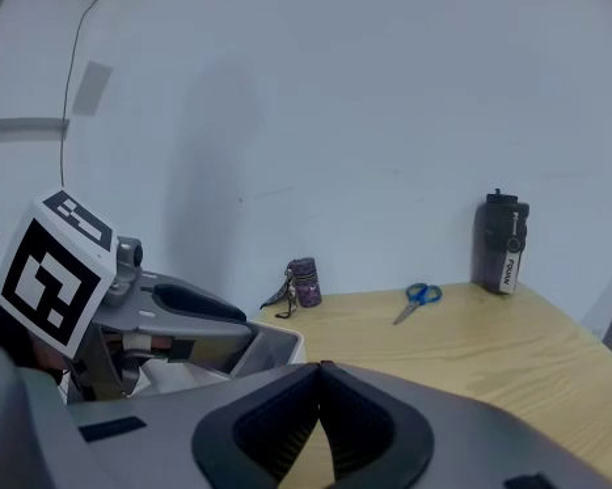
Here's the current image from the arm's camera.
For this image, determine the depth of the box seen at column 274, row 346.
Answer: 20.8 centimetres.
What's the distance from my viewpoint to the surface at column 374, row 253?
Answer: 39.1 centimetres.
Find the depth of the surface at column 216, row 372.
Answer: 15.9 centimetres.
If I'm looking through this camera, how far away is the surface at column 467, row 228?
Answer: 33.2 centimetres.
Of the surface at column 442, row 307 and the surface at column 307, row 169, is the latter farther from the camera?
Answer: Yes.
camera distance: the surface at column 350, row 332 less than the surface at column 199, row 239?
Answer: Yes.
